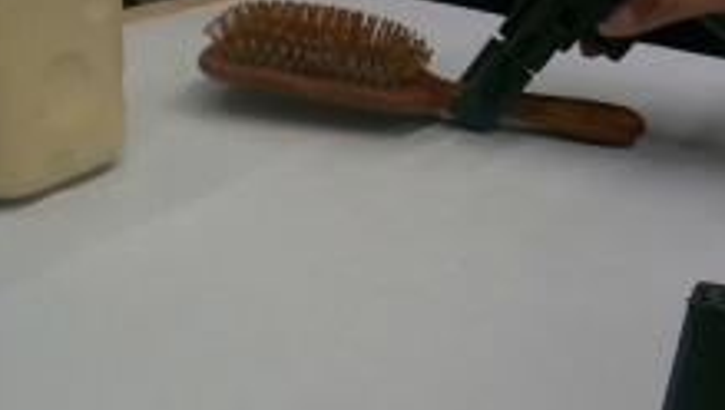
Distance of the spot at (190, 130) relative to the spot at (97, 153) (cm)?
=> Roughly 7.3 cm
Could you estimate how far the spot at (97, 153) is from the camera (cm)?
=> Roughly 30.9 cm
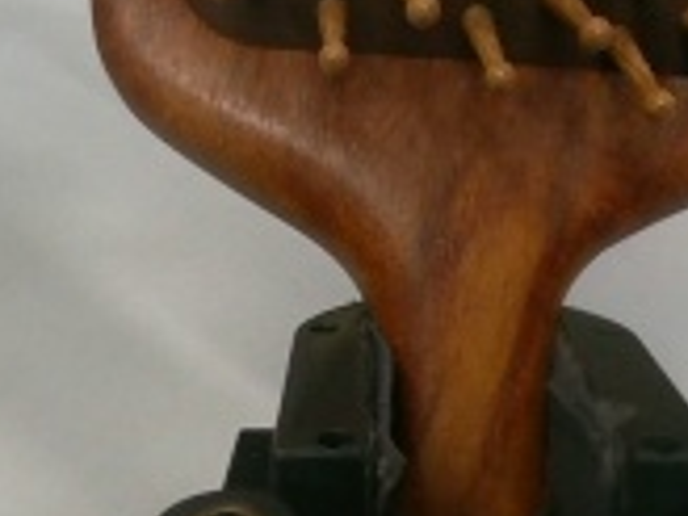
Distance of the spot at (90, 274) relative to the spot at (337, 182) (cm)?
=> Roughly 19.3 cm
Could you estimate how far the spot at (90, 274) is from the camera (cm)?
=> Roughly 26.3 cm
